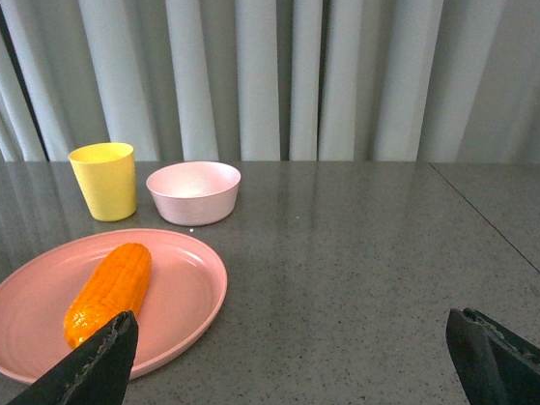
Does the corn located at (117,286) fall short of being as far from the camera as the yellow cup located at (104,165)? yes
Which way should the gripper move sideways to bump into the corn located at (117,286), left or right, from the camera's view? left
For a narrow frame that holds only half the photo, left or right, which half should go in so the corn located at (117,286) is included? left
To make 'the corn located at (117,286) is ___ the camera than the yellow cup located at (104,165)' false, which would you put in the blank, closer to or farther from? farther from
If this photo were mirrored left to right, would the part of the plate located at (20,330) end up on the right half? yes
